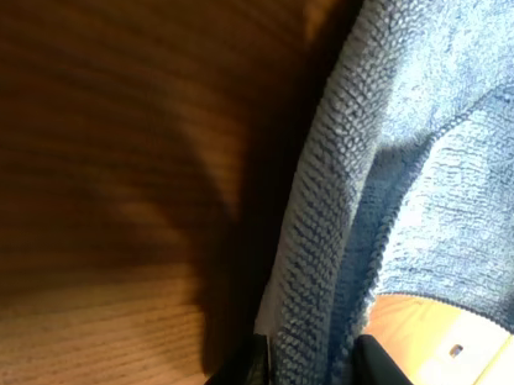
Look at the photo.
Which horizontal and vertical shift centers the end effector on the blue cloth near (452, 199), in centimeters? Write numbers in words. -> Right: six centimetres; up: zero centimetres.
Ignoring left-right and up-down, how far ahead of the fingers along the tool axis is the blue cloth, in centimeters? Write numbers in words. -> Eight centimetres.
